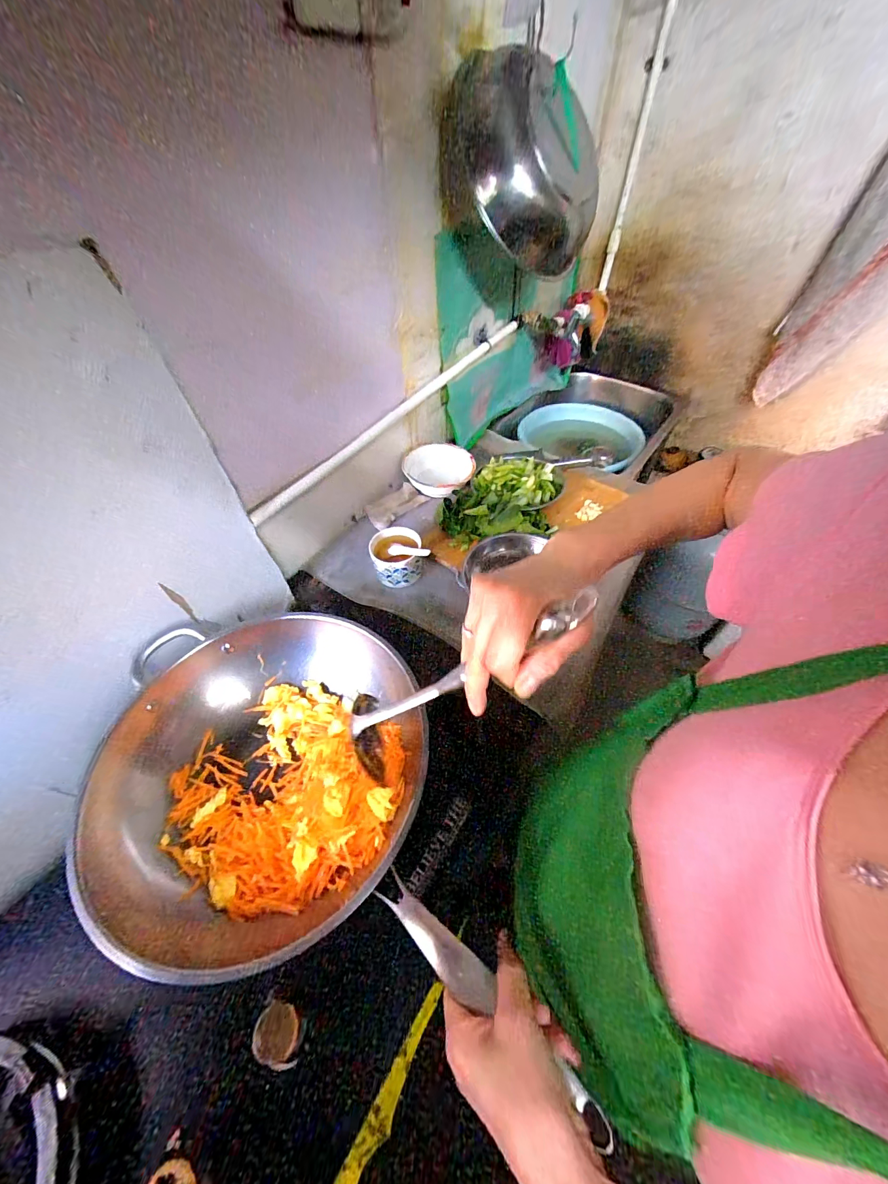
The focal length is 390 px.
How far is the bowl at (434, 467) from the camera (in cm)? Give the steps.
Opposite edges: (401, 470), (475, 470)
Actual span ≈ 15.9 cm
Span in pixels = 475 - 401 = 74 px
Distance = focal length × actual span / span in pixels = 390 × 15.9 / 74 = 83.8 cm
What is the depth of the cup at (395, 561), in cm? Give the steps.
Opposite edges: (394, 526), (394, 588)
Actual span ≈ 11.0 cm
Span in pixels = 588 - 526 = 62 px
Distance = focal length × actual span / span in pixels = 390 × 11.0 / 62 = 69.2 cm
